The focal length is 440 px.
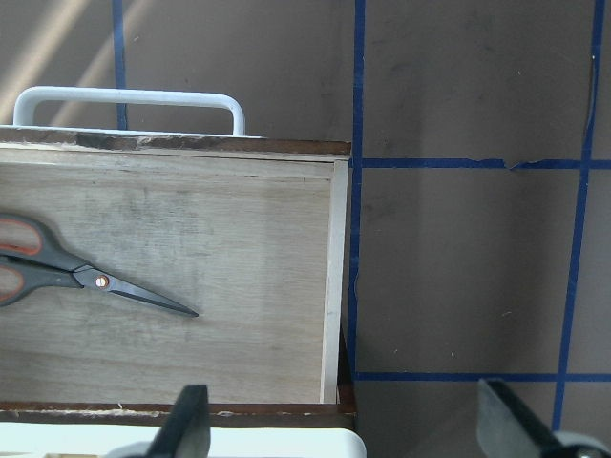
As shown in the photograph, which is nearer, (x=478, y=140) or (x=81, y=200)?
(x=81, y=200)

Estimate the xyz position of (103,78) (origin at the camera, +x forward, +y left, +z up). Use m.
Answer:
(0.450, 0.207, 0.155)

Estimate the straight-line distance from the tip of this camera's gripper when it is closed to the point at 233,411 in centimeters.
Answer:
14.9

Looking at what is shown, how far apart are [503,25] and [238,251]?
34.1 cm

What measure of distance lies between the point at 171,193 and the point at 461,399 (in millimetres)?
387

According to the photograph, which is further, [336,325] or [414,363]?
[414,363]

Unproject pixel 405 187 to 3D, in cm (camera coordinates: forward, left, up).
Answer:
(46.3, -10.3, 4.5)

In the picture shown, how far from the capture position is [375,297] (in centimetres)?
48.3

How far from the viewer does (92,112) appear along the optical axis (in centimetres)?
45.6

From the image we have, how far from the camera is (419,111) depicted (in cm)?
45.0

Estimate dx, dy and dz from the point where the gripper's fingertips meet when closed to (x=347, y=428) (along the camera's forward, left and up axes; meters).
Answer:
(0.121, -0.013, -0.068)

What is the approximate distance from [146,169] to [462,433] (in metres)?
0.443

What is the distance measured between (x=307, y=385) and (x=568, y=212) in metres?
0.326

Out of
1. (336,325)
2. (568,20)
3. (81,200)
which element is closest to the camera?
(336,325)

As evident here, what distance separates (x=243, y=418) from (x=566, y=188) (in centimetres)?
39.3

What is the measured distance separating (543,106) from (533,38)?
67mm

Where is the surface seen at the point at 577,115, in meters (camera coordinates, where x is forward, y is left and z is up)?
(0.448, -0.274, 0.117)

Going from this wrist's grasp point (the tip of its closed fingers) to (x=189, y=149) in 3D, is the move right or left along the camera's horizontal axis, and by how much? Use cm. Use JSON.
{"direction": "left", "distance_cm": 8.9}

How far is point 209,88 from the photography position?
45.0cm

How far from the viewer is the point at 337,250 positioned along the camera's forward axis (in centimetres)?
32.4

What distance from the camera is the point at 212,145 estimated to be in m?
0.289

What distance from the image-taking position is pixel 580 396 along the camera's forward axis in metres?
0.497

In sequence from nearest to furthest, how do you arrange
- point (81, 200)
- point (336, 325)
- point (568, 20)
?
point (336, 325) < point (81, 200) < point (568, 20)

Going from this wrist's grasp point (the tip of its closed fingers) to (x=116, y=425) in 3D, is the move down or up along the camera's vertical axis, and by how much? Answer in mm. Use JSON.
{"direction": "down", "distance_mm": 65}

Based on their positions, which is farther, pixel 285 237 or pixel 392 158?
pixel 392 158

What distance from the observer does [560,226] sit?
1.531 ft

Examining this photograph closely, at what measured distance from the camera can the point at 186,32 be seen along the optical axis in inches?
17.38
